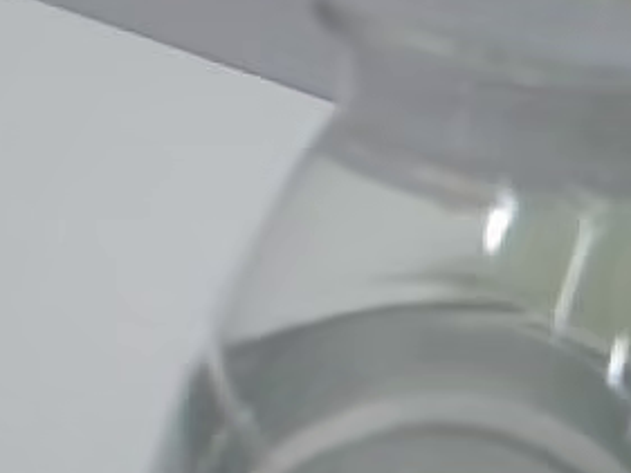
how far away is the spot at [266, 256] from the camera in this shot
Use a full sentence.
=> The spot at [266, 256] appears at a camera distance of 12.3 inches.
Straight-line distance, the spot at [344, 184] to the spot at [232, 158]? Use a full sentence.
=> In the real scene, the spot at [344, 184] and the spot at [232, 158] are separated by 1.5 inches, point to point.
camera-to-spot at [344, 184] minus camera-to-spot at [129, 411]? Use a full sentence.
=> The range offset of the spot at [344, 184] beyond the spot at [129, 411] is 2.5 inches.
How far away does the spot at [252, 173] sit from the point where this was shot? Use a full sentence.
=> Relative to the camera, the spot at [252, 173] sits at a depth of 13.6 inches.
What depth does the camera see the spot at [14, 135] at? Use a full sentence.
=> The distance between the camera and the spot at [14, 135] comes out to 13.7 inches.
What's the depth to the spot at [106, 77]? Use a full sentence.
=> The camera is separated from the spot at [106, 77] by 14.7 inches.
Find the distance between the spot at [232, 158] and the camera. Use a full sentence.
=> The range from the camera to the spot at [232, 158] is 13.7 inches.
